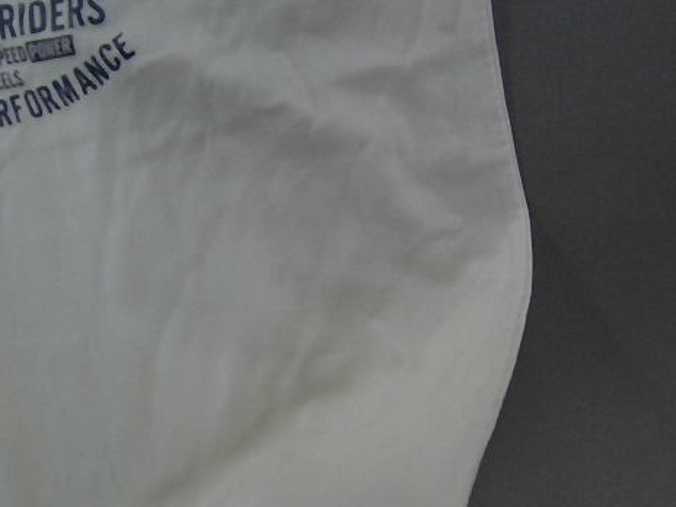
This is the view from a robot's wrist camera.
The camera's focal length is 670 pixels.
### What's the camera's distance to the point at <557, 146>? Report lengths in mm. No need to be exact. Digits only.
227

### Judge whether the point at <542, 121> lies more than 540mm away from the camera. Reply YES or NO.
NO

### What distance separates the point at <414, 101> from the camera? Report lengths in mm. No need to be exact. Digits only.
234

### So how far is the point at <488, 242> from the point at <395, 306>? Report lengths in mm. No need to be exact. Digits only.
40

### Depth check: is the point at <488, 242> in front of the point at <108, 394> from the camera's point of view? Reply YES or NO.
YES

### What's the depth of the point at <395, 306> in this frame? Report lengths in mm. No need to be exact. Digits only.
241

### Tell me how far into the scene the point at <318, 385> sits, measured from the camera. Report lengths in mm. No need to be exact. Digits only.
250

